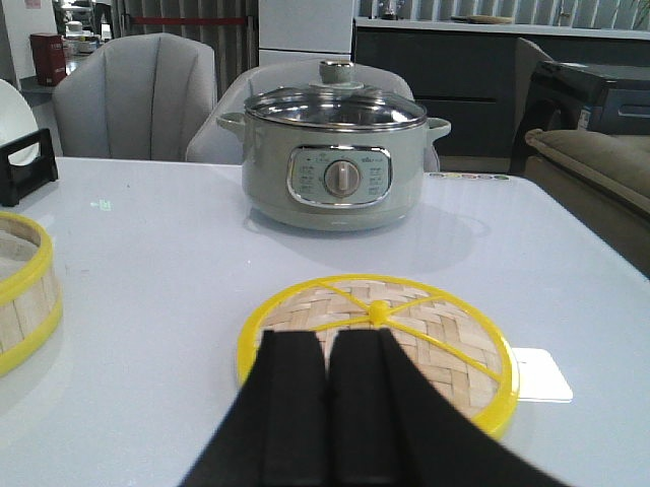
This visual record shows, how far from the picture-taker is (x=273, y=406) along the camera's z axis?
8.8cm

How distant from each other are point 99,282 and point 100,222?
6.14 inches

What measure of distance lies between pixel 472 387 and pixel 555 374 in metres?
0.099

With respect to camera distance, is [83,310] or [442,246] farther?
[442,246]

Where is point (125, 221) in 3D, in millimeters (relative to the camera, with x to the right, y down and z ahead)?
(-250, -13, 640)

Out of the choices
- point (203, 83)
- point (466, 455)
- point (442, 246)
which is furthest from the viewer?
point (203, 83)

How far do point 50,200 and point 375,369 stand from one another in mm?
709

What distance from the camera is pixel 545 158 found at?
62.48 inches

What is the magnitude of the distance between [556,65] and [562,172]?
767 millimetres

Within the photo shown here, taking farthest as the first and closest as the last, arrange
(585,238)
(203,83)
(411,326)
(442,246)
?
1. (203,83)
2. (585,238)
3. (442,246)
4. (411,326)

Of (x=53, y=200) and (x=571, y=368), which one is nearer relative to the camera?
(x=571, y=368)

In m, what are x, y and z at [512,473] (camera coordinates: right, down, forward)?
(0.026, 0.033, 0.069)

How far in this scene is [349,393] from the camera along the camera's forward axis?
0.309ft

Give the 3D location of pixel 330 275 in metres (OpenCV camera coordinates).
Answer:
(0.010, 0.047, 0.535)

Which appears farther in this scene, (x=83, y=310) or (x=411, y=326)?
(x=83, y=310)

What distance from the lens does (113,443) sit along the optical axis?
0.322 m

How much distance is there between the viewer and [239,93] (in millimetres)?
1001

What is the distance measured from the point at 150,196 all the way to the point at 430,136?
402 mm

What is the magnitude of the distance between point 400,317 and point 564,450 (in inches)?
5.53

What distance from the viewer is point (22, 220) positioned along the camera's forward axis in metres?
0.473

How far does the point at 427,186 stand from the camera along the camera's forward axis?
825 millimetres

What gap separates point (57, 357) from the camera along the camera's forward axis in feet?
1.300

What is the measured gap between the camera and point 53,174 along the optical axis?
759 mm
